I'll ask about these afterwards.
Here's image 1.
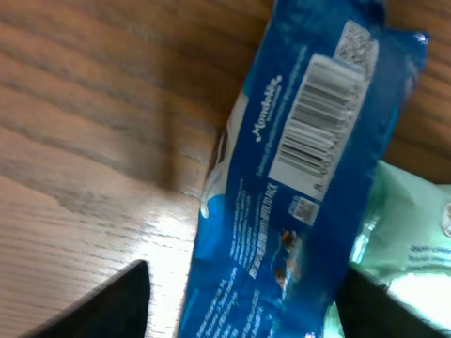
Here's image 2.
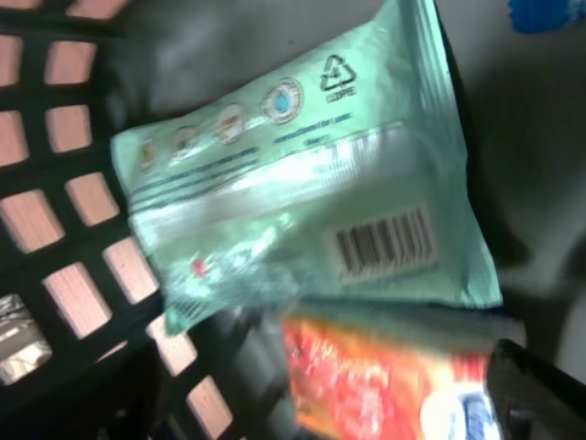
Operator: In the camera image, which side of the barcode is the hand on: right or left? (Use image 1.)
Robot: left
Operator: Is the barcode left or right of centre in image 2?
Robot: right
